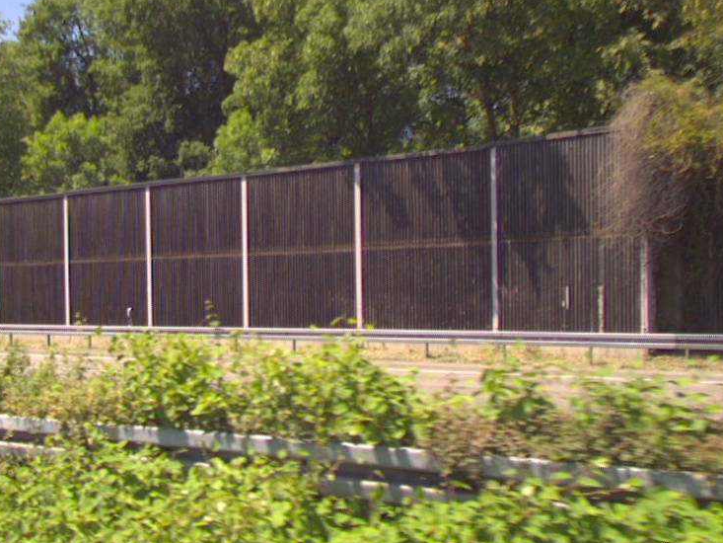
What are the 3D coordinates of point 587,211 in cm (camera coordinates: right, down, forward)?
(521, -136, 2508)

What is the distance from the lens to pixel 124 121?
53.8 metres

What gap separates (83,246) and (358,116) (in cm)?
1096

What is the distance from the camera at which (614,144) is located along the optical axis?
2458 centimetres

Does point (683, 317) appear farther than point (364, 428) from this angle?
Yes

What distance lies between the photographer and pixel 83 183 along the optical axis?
1456 inches

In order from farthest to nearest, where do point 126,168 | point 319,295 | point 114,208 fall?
point 126,168 > point 114,208 > point 319,295

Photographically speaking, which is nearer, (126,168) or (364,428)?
(364,428)

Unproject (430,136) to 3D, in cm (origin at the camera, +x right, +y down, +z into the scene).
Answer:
(206, -420, 3284)

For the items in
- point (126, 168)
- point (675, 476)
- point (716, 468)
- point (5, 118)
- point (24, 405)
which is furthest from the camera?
point (126, 168)

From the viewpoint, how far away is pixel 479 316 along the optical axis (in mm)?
26917

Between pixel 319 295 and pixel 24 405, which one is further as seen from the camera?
pixel 319 295

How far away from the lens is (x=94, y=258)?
111 feet

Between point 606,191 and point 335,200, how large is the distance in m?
7.69

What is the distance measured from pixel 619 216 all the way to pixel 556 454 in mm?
20244

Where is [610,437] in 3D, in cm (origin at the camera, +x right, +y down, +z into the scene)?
(109, 74, 475)

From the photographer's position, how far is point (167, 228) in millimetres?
32168

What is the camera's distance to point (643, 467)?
4441 millimetres

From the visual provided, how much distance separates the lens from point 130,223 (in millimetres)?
32878

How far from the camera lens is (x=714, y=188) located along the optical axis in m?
24.1

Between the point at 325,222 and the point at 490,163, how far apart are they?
5.08m

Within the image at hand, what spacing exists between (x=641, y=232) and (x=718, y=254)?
196 cm

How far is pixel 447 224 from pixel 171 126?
2113 centimetres
